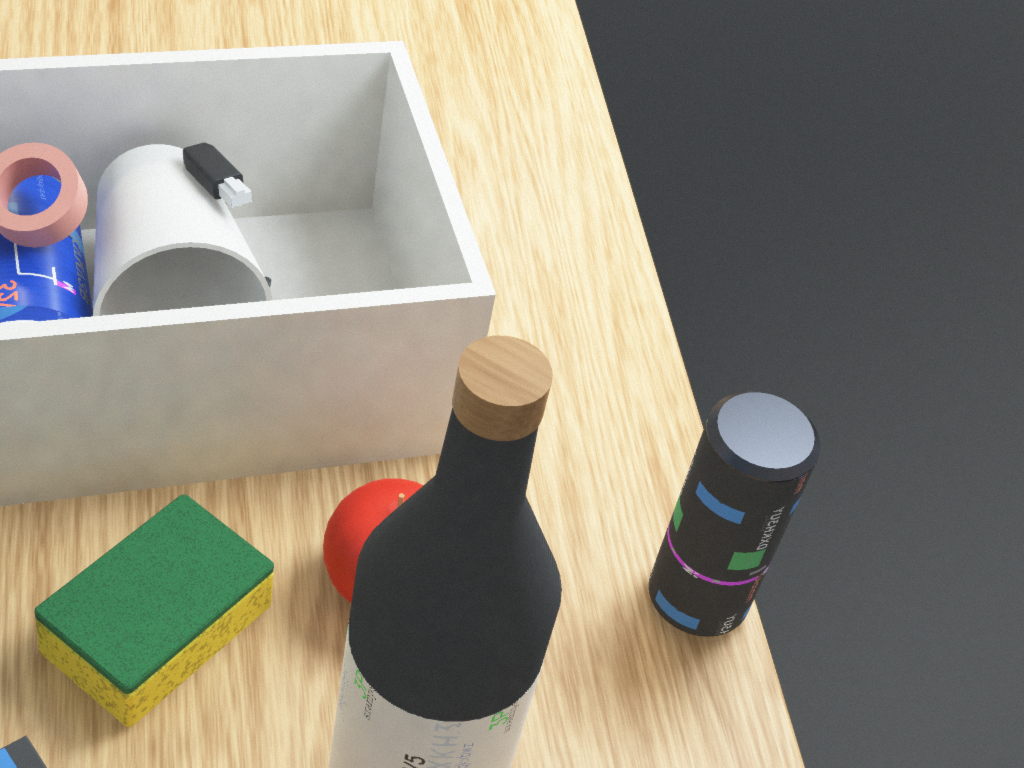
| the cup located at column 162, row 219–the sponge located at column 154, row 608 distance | 201 mm |
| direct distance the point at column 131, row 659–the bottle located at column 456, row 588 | 231 mm |
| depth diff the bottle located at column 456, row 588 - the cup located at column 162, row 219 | -265 mm |
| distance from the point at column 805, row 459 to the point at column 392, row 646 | 242 mm |
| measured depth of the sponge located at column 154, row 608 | 751 mm |
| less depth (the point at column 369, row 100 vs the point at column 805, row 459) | the point at column 805, row 459 |
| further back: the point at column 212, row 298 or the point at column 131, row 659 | the point at column 212, row 298 |
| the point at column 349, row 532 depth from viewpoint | 774 mm |
